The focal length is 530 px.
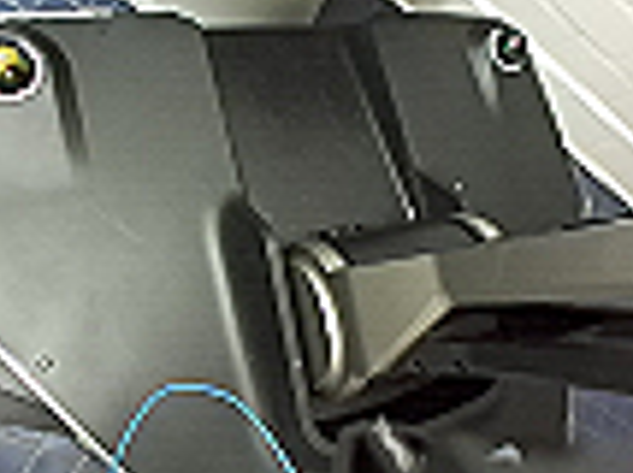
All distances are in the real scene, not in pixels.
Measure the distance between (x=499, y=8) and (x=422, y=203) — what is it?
56.4 centimetres

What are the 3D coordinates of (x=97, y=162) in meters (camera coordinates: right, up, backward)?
(-0.178, 0.060, -0.418)

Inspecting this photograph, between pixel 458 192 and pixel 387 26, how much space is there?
199 millimetres

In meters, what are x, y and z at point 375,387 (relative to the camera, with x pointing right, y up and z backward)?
(0.054, -0.141, -0.500)

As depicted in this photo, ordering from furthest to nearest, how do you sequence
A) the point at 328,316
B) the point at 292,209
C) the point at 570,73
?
the point at 570,73
the point at 292,209
the point at 328,316

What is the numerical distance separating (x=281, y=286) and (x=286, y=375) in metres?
0.069

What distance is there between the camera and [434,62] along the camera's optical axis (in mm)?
608

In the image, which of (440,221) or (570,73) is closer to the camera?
(440,221)

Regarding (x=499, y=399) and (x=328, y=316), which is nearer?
(x=328, y=316)

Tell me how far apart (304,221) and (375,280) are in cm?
18.3

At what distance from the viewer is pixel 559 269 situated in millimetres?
246

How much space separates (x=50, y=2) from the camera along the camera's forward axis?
695 millimetres

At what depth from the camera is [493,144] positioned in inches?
24.00

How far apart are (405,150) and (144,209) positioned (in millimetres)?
277

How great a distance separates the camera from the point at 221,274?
1.428ft

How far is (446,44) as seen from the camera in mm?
625

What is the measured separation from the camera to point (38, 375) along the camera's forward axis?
1.176ft

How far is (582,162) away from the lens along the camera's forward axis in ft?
3.829

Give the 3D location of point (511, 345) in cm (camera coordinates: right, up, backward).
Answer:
(9.9, -5.6, -27.9)

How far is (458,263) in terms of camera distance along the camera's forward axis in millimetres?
291

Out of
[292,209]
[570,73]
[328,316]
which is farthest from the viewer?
[570,73]

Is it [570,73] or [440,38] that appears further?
[570,73]

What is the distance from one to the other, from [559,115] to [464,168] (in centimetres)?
61.7
